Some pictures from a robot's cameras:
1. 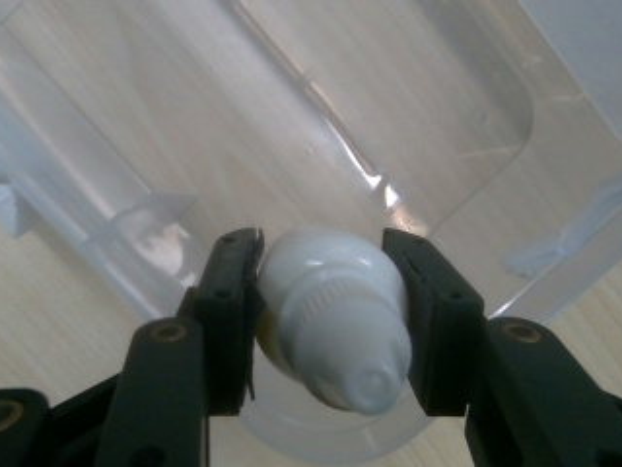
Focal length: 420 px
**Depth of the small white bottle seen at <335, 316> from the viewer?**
2.8 inches

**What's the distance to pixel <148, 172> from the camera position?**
7.9 inches

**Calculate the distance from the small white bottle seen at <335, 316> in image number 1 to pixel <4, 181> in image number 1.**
3.8 inches

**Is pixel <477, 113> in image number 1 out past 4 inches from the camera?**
Yes

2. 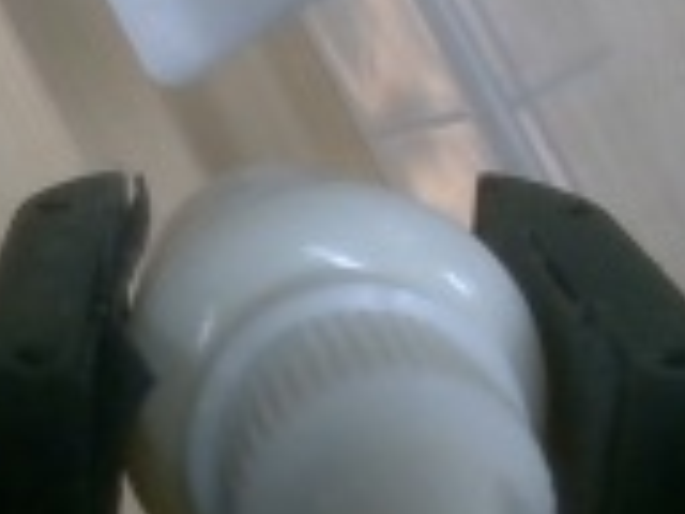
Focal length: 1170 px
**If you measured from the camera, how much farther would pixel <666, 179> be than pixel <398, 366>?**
7.8 inches

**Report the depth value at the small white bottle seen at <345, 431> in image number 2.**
2.8 inches

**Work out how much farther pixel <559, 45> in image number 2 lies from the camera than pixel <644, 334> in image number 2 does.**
7.2 inches

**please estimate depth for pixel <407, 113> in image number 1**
8.4 inches

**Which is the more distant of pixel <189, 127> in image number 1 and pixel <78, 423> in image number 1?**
Pixel <189, 127> in image number 1

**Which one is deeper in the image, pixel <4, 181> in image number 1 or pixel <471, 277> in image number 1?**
Pixel <471, 277> in image number 1

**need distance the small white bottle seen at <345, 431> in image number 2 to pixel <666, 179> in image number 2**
8.5 inches

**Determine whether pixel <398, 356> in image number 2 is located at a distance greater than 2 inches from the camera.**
Yes

